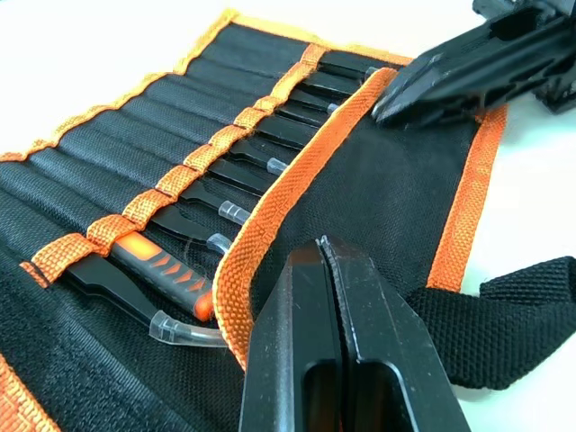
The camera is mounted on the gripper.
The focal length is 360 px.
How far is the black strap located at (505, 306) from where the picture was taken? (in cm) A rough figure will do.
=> 9
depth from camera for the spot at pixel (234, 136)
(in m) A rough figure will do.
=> 0.13
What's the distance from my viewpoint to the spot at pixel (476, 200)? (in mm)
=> 119
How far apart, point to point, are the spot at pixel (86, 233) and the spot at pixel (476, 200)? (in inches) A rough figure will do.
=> 5
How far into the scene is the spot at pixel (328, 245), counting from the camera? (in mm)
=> 80
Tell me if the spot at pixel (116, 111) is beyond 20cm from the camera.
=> no
